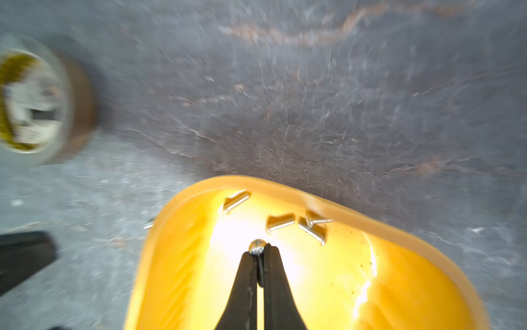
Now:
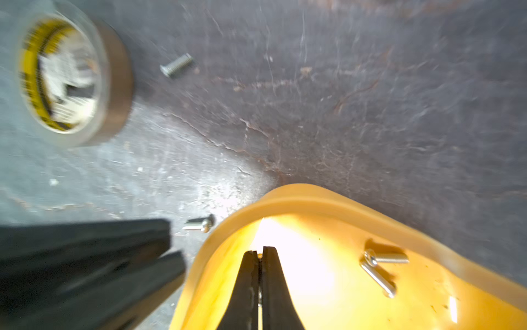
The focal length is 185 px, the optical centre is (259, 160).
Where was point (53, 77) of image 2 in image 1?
[18, 103]
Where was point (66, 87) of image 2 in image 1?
[31, 111]
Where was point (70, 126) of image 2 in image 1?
[35, 146]
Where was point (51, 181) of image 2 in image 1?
[14, 202]
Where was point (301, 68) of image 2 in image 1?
[235, 86]
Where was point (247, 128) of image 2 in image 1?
[197, 136]
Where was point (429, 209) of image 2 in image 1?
[342, 189]
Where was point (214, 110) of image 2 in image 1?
[168, 124]
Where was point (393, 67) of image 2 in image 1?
[302, 82]
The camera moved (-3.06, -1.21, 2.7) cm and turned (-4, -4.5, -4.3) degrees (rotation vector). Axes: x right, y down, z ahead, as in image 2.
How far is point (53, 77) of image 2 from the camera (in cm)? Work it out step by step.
Same point in image 1: (18, 103)
Lens distortion: small, but non-square pixels can throw off triangulation
Depth ≈ 15.0 cm
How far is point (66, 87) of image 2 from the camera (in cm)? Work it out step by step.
Same point in image 1: (31, 111)
Lens distortion: small
Corrected for the turn = (31, 111) rotated by (4, 4.5, 4.3) degrees = (64, 86)
Parallax in x = 64 − 66 = -2 px, too small to triangulate
Depth ≈ 15.1 cm
